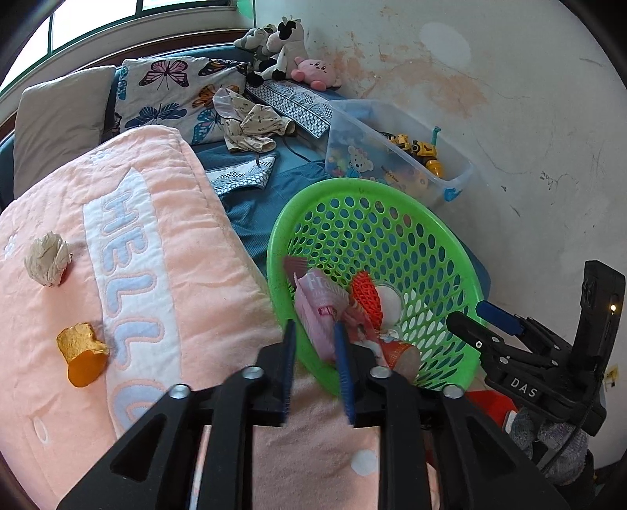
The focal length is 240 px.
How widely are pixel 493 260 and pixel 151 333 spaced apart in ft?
3.14

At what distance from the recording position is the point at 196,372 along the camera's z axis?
14.7cm

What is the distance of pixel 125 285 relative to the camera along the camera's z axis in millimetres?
166

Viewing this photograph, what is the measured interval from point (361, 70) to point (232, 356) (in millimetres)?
1047

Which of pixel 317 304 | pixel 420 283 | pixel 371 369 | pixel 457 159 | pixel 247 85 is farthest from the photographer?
pixel 247 85

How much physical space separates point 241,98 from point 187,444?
107.6 centimetres

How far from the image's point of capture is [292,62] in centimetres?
76.0

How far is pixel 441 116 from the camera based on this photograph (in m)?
0.61

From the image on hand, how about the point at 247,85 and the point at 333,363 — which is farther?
the point at 247,85

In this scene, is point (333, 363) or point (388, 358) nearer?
point (333, 363)

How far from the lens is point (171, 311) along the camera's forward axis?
166 millimetres

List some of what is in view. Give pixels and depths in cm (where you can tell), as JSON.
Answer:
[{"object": "green plastic basket", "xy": [451, 251], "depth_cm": 29.3}, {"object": "orange wrapper", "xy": [80, 353]}, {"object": "pink snack wrapper", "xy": [318, 310], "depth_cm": 14.7}, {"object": "clear toy bin", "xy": [396, 153]}, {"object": "pink blanket", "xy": [137, 255], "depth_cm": 18.3}, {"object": "crumpled tissue", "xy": [47, 259]}]

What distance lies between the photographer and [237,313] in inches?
6.93

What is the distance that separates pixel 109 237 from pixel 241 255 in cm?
15.2

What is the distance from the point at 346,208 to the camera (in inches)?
11.84

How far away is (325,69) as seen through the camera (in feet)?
2.48

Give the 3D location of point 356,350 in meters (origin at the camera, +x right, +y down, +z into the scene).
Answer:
(0.018, 0.034, 0.094)

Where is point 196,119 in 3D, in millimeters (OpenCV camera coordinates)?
(-444, -565, 719)
